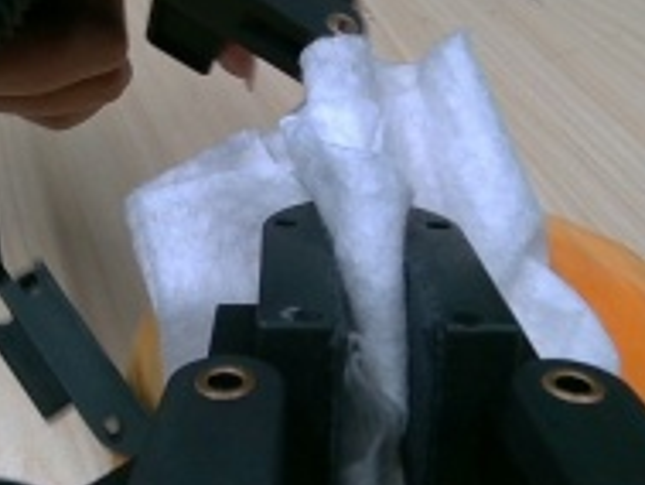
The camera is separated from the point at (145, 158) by 0.29 meters.
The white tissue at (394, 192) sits 0.10 meters from the camera.
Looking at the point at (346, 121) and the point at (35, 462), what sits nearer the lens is the point at (346, 121).
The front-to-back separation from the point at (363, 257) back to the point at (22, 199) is 0.18 meters.
